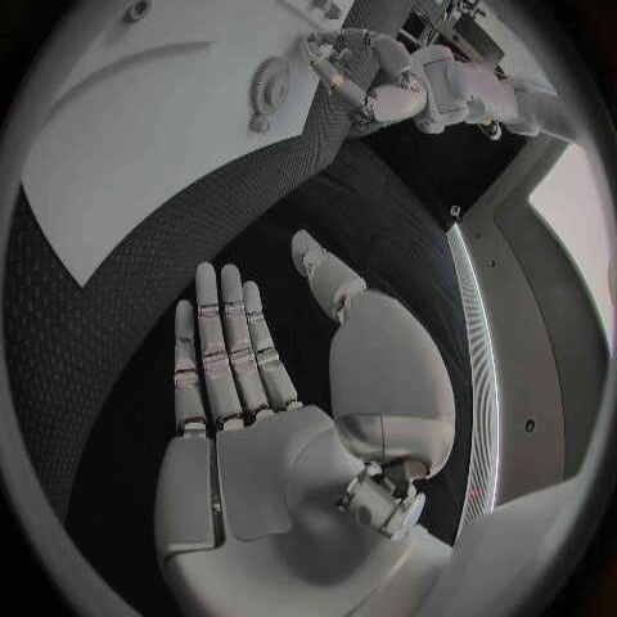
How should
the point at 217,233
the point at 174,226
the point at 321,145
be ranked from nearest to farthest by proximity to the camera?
the point at 174,226, the point at 217,233, the point at 321,145

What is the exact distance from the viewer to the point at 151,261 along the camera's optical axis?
14.8 cm

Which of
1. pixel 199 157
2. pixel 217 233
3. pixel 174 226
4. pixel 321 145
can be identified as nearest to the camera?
pixel 199 157

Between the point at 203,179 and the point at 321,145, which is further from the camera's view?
the point at 321,145

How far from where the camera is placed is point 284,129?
22.7 centimetres

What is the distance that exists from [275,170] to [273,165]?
0.022 metres

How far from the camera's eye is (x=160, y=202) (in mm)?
118

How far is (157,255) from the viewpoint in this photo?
0.153 meters

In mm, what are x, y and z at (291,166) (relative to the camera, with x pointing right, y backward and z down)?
(-29, -345, -259)

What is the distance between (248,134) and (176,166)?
0.341ft

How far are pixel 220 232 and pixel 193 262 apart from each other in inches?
2.40

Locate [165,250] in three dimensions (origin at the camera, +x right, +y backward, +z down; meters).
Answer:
(-0.165, -0.162, -0.055)

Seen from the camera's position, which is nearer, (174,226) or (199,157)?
(199,157)

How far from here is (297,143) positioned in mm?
301

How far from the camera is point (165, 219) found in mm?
139

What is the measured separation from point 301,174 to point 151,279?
16.59 inches

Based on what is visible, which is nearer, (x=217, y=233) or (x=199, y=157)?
(x=199, y=157)

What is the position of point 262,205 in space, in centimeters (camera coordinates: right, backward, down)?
(-8.7, -33.9, -17.6)

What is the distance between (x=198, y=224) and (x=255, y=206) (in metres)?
0.145

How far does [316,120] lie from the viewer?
0.976 ft

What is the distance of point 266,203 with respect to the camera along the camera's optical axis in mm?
351

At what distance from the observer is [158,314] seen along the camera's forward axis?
0.650 feet

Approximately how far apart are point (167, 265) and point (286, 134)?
9.93 inches
